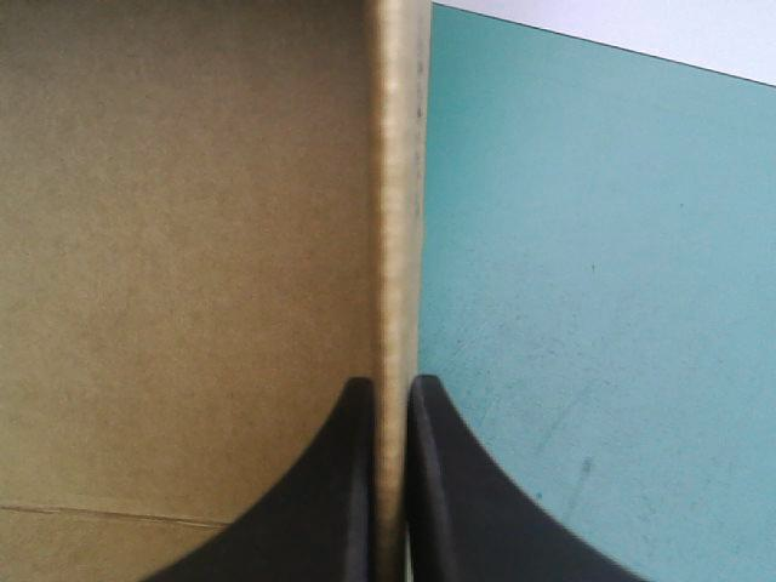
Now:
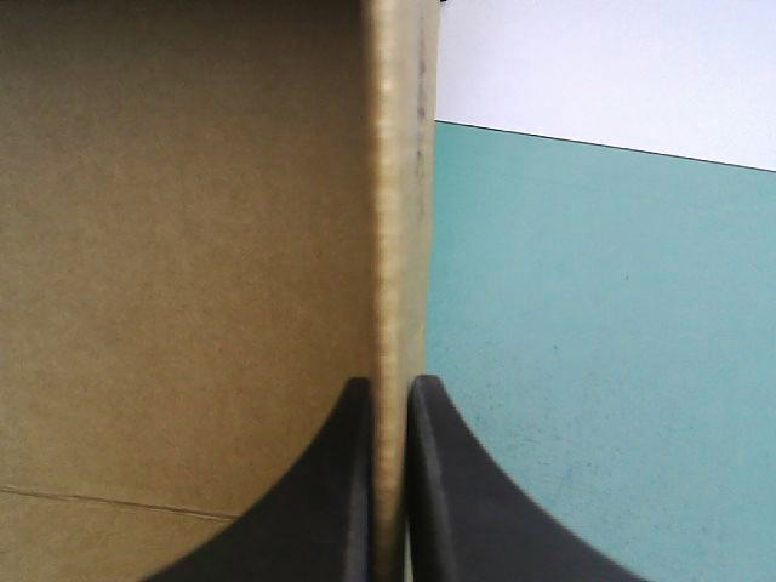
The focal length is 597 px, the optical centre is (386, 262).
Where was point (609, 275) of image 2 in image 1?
[663, 199]
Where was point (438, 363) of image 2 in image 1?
[470, 268]
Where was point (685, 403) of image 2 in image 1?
[720, 336]
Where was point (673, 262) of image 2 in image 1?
[735, 192]
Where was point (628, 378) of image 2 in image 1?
[665, 306]
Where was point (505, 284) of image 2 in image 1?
[550, 197]
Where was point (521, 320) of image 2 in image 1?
[562, 236]
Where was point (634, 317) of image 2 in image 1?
[682, 244]
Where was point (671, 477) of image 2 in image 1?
[692, 406]
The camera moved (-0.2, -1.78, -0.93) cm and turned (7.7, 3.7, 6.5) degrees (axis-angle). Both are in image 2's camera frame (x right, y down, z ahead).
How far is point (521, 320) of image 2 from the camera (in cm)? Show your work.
Match in image 1: (562, 236)
Lens distortion: small
With the camera's turn undone = (562, 236) rotated by (-7.7, -3.7, -6.5) degrees = (522, 299)
Shift in y = 299 - 320 = -21 px
Pixels from centre = 299 - 262 = 37 px
Depth = (focal length * move down - pixels from centre * move ahead) / shift = (597 * (-1.78) - 37 * (-0.93)) / (-21) = (-1062.66 - (-34.41)) / (-21) = -1028.25 / (-21) = 49.0 cm
